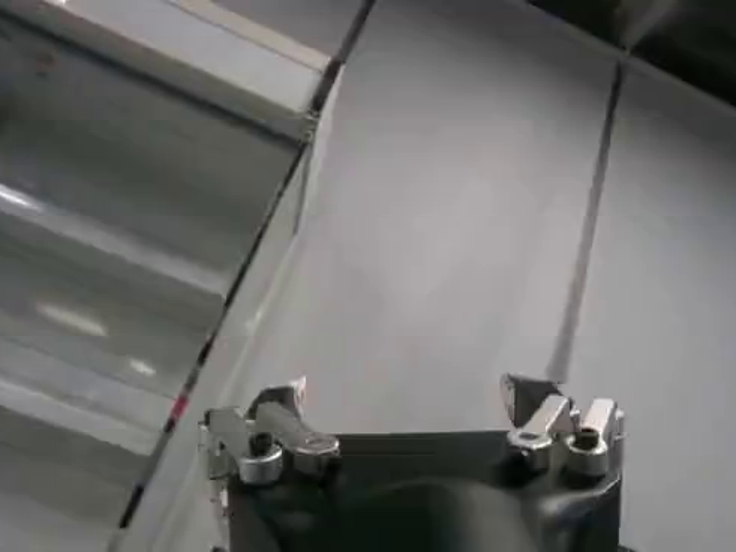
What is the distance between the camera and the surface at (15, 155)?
1.49 m.

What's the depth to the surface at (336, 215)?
1.78 m.

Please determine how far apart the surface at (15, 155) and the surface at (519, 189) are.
1.69 m.

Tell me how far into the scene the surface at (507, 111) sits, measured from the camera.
2.05 m.

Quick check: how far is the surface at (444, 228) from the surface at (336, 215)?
0.41 m.

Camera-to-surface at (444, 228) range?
1.86 m.

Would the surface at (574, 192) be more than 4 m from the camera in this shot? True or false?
False.

